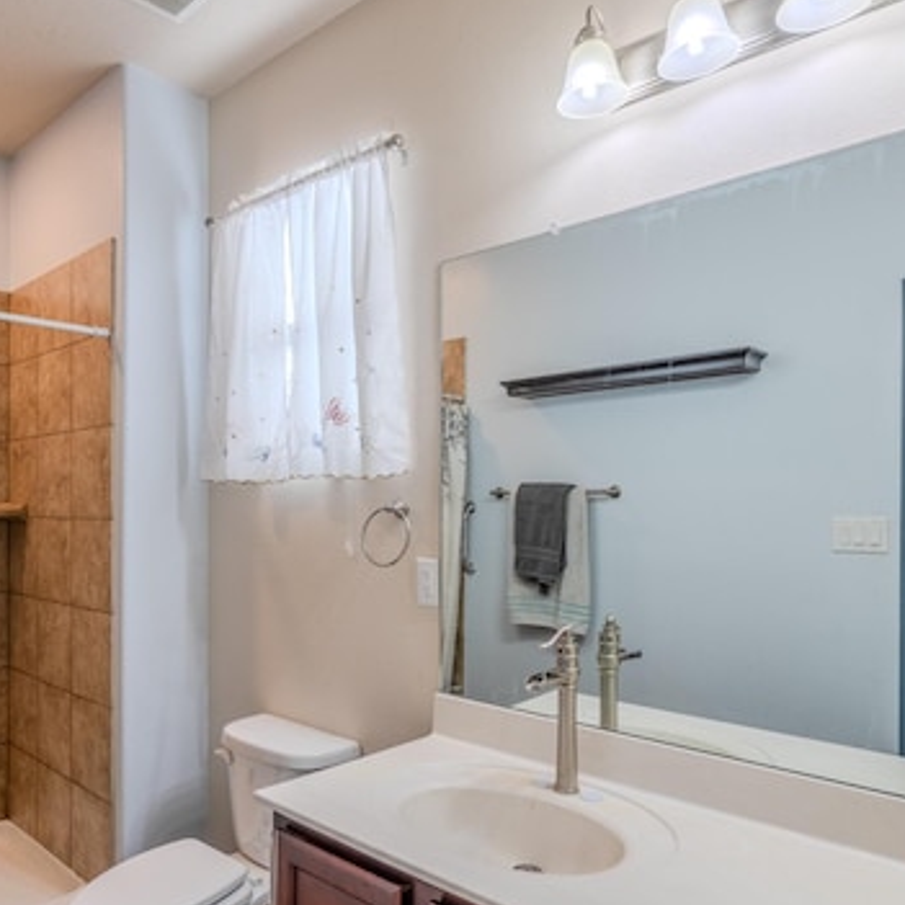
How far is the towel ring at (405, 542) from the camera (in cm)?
197.9
